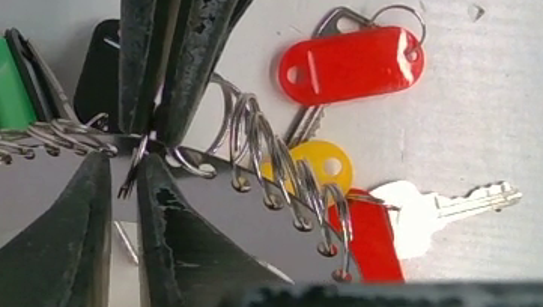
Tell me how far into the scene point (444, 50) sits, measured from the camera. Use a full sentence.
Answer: The camera is separated from point (444, 50) by 23.8 cm.
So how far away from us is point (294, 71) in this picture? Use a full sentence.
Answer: Point (294, 71) appears at a camera distance of 22.5 cm.
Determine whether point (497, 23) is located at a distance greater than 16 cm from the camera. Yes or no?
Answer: Yes
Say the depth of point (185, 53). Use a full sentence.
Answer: The camera sees point (185, 53) at a depth of 11.7 cm.
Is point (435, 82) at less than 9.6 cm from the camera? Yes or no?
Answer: No
